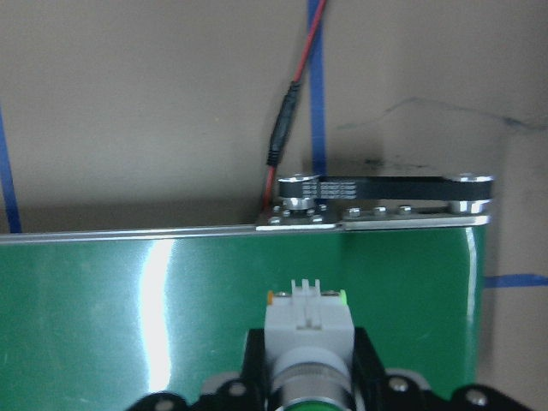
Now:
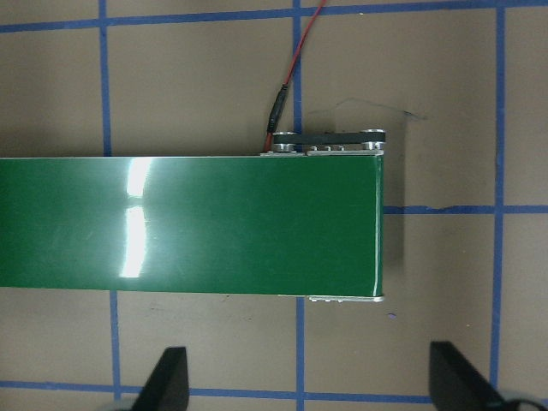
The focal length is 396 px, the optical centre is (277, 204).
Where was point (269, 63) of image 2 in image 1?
[264, 43]
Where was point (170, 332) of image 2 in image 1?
out of view
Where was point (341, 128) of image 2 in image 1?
[394, 153]
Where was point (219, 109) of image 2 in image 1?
[182, 128]
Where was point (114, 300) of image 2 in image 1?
out of view
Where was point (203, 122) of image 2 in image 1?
[156, 152]
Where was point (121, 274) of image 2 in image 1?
out of view
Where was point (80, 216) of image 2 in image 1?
out of view
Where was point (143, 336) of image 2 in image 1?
out of view
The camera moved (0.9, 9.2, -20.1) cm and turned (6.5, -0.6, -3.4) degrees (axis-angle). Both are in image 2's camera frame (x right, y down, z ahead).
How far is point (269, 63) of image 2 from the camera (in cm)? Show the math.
In image 1: (264, 43)
Lens distortion: small
With the camera's turn undone = (264, 43) rotated by (-6.5, 0.6, 3.4) degrees = (276, 93)
Disparity in y = 93 - 63 = 30 px
Pixels from centre = 93 - 204 = -111 px
Depth = (focal length * move down - pixels from centre * move ahead) / disparity = (396 * 9.2 - (-111) * (-20.1)) / 30 = (3643.2 - 2231.1) / 30 = 1412.1 / 30 = 47.1 cm
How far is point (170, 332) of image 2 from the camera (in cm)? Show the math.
In image 1: out of view, so can't triangulate
Estimated depth ≈ 51.1 cm
